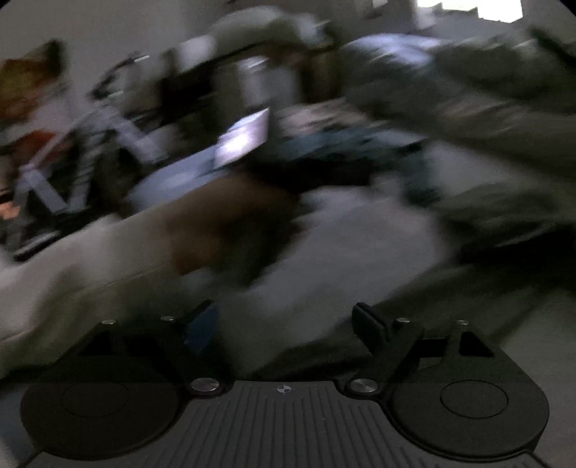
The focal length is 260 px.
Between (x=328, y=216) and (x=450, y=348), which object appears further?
(x=328, y=216)

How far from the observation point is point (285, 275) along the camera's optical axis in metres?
0.404

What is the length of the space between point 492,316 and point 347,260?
0.229m

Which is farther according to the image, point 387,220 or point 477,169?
point 477,169

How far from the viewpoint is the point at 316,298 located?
357 millimetres

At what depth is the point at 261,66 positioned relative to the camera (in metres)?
1.080

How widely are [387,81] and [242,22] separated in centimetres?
82.3

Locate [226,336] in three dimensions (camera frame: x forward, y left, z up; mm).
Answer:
(339, 74, -124)

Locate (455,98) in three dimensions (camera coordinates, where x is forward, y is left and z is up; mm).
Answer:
(610, -525, 436)

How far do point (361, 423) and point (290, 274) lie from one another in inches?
14.18

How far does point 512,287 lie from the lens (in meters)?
0.279

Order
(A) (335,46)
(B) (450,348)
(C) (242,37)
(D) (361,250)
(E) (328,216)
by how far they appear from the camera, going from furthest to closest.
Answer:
(A) (335,46), (C) (242,37), (E) (328,216), (D) (361,250), (B) (450,348)

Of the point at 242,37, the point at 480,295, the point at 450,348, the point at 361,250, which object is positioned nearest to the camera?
the point at 450,348

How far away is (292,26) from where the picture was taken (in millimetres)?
946

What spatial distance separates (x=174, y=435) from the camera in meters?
0.039

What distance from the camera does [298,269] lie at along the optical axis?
407 mm

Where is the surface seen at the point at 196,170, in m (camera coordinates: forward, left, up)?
(0.861, 0.292, 0.243)

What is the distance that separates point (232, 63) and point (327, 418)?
4.484ft

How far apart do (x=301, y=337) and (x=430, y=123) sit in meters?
0.741

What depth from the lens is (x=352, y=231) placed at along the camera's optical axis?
43.8cm

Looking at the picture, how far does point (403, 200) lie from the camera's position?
0.471 metres

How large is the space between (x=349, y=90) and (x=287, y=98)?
393 mm

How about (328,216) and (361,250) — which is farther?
(328,216)
